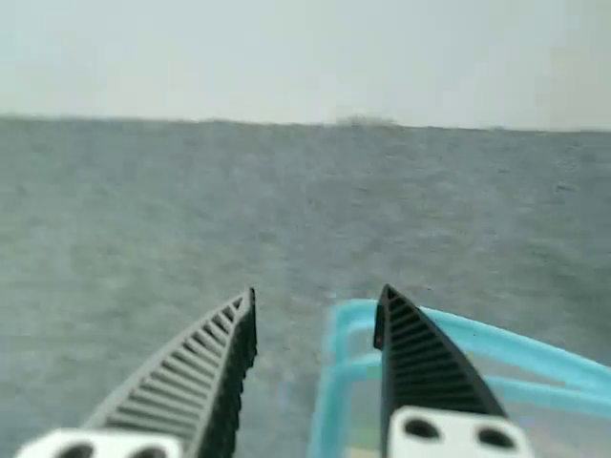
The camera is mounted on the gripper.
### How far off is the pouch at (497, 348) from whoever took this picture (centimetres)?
The depth is 27.4 centimetres.

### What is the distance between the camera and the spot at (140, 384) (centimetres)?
Around 8.8 centimetres.

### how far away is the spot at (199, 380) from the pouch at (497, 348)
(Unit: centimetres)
roughly 23.9 centimetres

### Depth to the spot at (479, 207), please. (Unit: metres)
The depth is 0.343 metres.

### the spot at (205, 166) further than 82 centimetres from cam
nope

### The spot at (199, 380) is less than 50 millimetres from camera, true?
nope

